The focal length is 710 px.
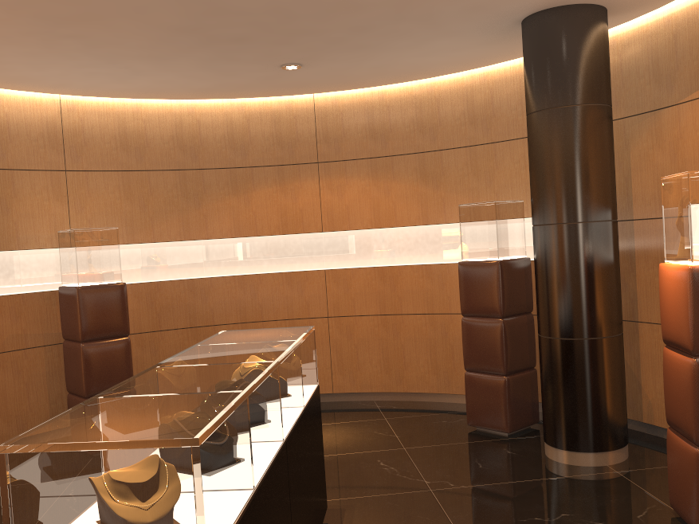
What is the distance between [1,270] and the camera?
6396mm

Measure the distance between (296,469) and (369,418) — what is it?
351 cm

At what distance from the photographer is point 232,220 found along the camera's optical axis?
24.8 ft

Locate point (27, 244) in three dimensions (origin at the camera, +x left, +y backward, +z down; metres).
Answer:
(3.01, -6.58, -0.16)

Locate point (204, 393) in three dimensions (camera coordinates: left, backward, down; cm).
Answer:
(53, -258, 48)

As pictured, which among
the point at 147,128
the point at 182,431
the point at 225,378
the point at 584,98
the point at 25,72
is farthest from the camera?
the point at 147,128

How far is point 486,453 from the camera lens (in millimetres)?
5577

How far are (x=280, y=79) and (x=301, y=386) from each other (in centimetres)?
377

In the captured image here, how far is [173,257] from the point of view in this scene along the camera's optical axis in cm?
738

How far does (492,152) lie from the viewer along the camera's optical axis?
6.85 metres

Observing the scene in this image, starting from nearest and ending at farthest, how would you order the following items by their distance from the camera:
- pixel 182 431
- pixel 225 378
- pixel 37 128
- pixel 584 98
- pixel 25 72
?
pixel 182 431
pixel 225 378
pixel 584 98
pixel 25 72
pixel 37 128

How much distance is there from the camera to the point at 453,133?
23.2 ft

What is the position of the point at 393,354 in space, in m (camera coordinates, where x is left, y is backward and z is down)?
(-0.46, -7.49, 0.98)

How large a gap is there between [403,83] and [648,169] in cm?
272

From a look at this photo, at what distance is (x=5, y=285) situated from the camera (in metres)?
6.42

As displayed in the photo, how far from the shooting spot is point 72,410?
2436 mm

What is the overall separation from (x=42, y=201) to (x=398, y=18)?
12.5ft

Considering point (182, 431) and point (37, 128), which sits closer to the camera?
point (182, 431)

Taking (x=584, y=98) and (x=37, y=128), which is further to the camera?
(x=37, y=128)

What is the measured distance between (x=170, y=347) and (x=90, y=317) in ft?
4.54

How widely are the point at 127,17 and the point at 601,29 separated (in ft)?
10.8

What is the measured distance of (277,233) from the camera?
7.61m

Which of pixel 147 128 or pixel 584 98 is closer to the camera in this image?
pixel 584 98
